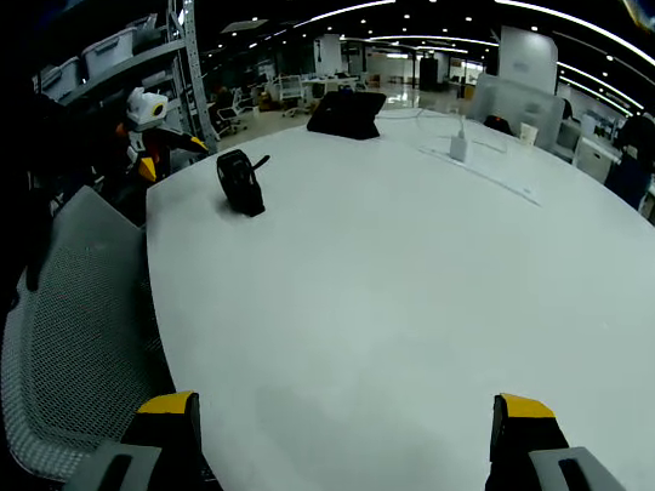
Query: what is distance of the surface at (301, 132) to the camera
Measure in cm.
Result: 67.3
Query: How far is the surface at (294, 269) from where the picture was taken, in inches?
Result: 10.6
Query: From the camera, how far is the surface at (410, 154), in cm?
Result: 48.5
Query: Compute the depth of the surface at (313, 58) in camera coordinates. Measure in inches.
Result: 177.7
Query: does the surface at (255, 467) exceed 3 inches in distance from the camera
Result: yes
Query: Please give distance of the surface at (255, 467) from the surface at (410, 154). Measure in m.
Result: 0.543
